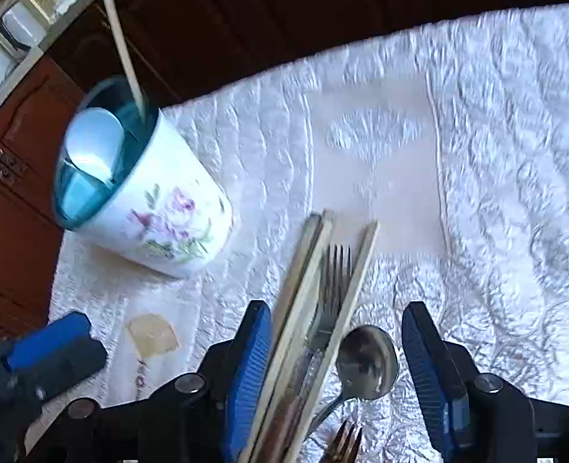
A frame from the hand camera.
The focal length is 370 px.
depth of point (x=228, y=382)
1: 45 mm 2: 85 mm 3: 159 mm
2

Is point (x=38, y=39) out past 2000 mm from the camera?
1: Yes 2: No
2

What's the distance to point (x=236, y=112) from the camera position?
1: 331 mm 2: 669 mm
1

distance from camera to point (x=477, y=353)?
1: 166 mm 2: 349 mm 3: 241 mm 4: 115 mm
1

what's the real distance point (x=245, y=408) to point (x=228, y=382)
8 mm

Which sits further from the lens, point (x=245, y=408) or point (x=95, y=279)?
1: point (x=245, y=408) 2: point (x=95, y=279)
2

